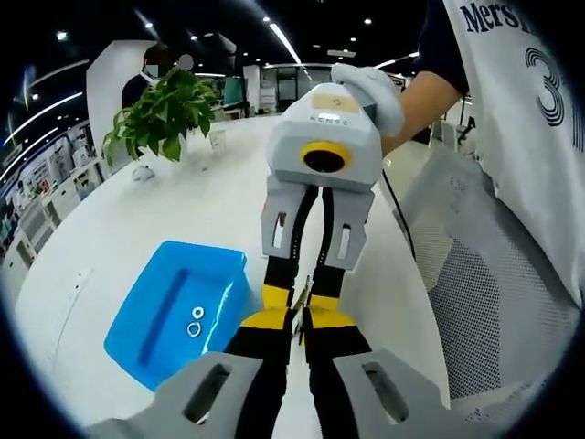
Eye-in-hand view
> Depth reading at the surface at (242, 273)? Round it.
Approximately 0.20 meters.
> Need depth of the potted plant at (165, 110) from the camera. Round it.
Approximately 0.33 meters.
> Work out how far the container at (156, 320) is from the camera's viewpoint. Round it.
Approximately 0.17 meters.
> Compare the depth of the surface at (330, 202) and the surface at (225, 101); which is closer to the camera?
The surface at (330, 202).
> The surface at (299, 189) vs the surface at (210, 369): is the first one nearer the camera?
No.
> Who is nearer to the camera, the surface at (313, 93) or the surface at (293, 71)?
The surface at (313, 93).
